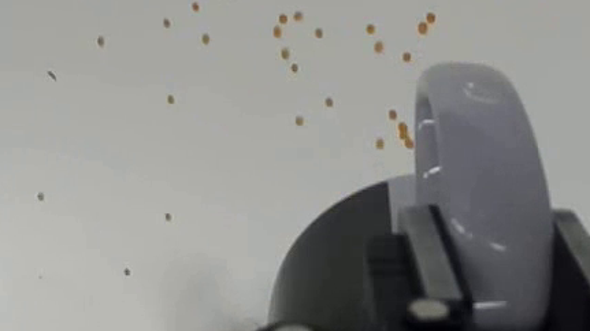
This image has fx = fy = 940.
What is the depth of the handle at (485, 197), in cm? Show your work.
Real span ≈ 2.4 cm
Edges: (412, 197), (549, 197)
Span in the image = 549 − 412 = 137 px
Depth = focal length × real span / span in the image = 940 × 2.4 / 137 = 16.5 cm
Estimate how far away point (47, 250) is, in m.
0.577
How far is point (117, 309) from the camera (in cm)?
55.9
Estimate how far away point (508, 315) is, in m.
0.151
